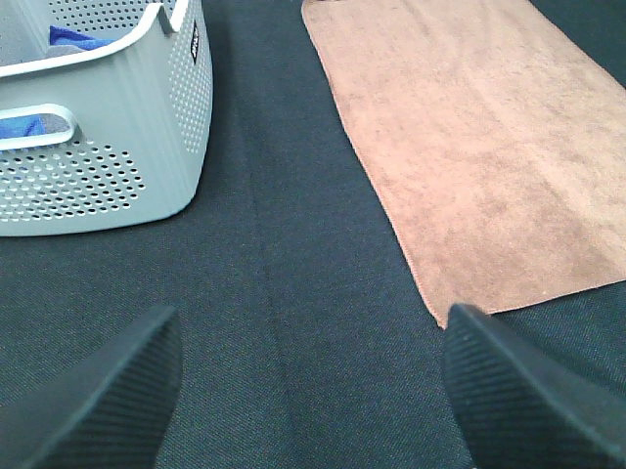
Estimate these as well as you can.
- Is the spot at pixel (25, 329) more than 0.9 metres from where the picture was taken? Format: JSON
- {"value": false}
- camera to the spot at pixel (464, 176) distance pls
Report lengths in meters. Format: JSON
- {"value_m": 0.491}
- Taking depth into account, what's the distance between the spot at pixel (397, 137) and the spot at pixel (437, 406) in meters? Format: JSON
- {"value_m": 0.283}
- how far is the spot at pixel (464, 176) from the spot at pixel (25, 329) in real life
Report lengths in meters. Format: JSON
- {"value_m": 0.417}
- So how far away from us is the spot at pixel (437, 406) in this picture in meters? Format: JSON
- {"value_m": 0.342}
